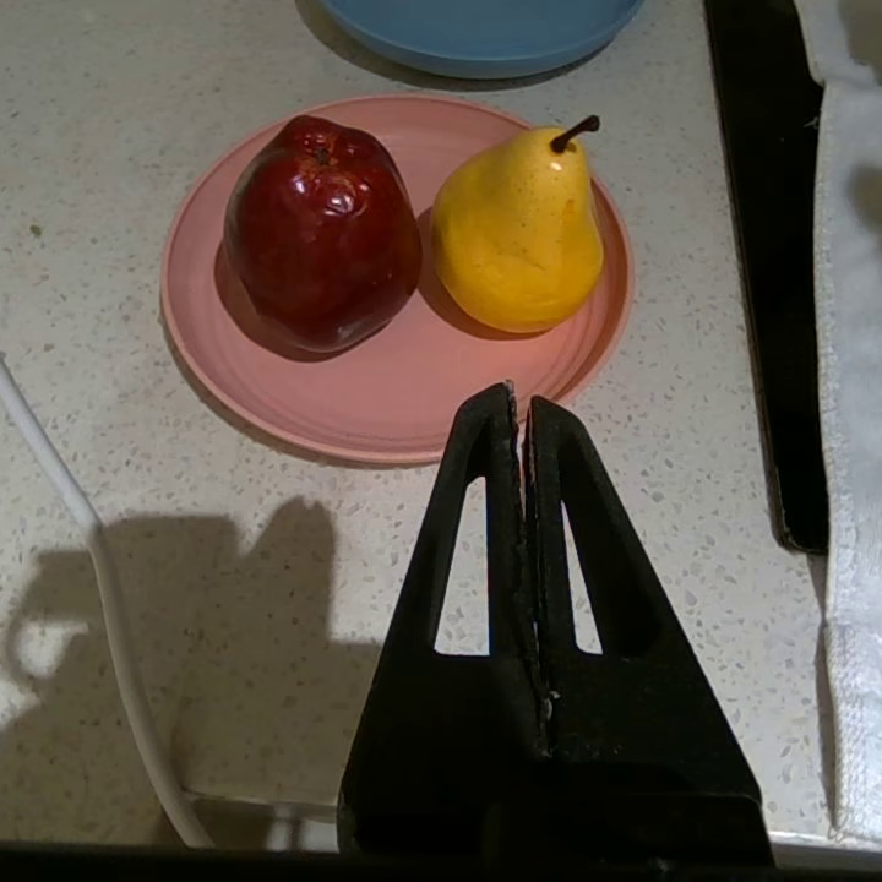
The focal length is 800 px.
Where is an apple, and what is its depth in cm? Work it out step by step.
Position in the image: (319, 218)
Edge pixels: (273, 138), (375, 332)
Size in pixels = √((375 - 273)² + (332 - 138)²) = 219 px
Physical size ≈ 7.8 cm
Depth = focal length × physical size / size in pixels = 800 × 7.8 / 219 = 28.5 cm
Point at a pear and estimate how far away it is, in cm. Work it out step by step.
Position in the image: (515, 230)
Edge pixels: (513, 137), (520, 332)
Size in pixels = √((520 - 513)² + (332 - 137)²) = 195 px
Physical size ≈ 7.5 cm
Depth = focal length × physical size / size in pixels = 800 × 7.5 / 195 = 30.8 cm
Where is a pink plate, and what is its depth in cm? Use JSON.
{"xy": [363, 406], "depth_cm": 32.4}
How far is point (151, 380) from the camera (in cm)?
32.9
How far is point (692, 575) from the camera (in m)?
0.302
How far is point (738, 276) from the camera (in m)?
0.374
